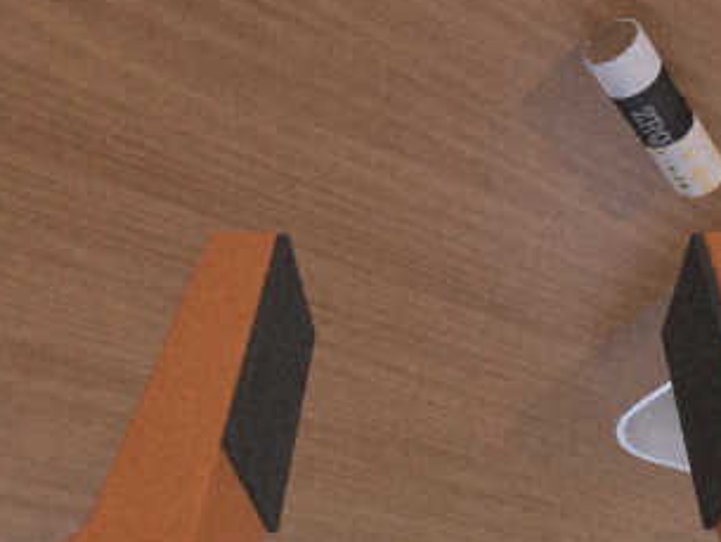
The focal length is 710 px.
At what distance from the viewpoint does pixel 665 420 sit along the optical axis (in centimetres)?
34.0

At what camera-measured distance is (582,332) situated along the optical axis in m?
0.32

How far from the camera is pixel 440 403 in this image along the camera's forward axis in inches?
14.87

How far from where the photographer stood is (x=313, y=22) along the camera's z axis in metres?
0.21

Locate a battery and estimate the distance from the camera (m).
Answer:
(653, 107), 0.193 m

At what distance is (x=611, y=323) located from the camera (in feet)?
1.01

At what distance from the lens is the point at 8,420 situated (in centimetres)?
43.0

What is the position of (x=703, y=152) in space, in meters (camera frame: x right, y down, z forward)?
(0.108, -0.036, 0.206)

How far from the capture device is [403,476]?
1.483 feet

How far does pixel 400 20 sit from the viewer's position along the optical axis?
20.3 centimetres
